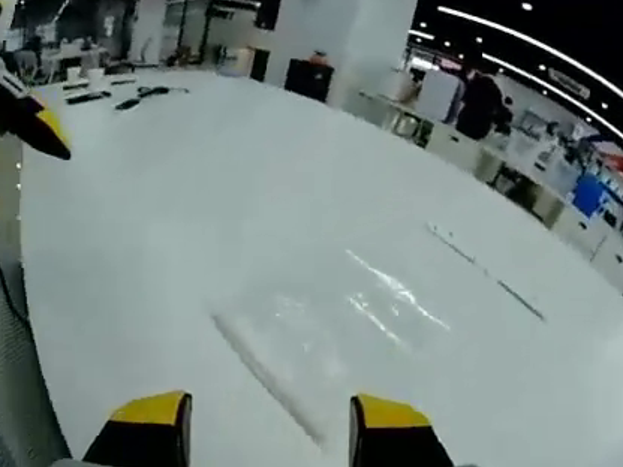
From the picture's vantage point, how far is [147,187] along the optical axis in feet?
1.400

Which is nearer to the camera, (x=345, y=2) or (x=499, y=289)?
(x=499, y=289)

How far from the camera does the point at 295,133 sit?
82.3 cm

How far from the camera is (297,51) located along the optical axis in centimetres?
287.9

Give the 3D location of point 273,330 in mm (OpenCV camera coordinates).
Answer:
(-34, 90, 283)

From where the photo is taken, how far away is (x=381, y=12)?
8.632ft

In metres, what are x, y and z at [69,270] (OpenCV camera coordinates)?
(-0.252, 0.038, 0.260)

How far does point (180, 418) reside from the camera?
3.01 inches

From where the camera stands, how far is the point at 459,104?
2473 mm

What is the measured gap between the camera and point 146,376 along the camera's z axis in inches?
8.04

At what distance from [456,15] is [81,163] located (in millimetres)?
5857

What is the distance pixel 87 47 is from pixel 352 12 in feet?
13.881

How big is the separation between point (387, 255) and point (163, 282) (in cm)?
29.6

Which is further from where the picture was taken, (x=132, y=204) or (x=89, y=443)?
(x=132, y=204)

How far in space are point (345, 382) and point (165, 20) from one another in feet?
22.360

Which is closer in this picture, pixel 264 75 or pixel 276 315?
pixel 276 315

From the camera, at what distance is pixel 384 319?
0.333m

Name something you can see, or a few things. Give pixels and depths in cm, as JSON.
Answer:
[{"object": "white pillar", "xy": [345, 3], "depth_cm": 245.5}, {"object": "bags", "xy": [342, 333], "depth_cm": 30.1}]
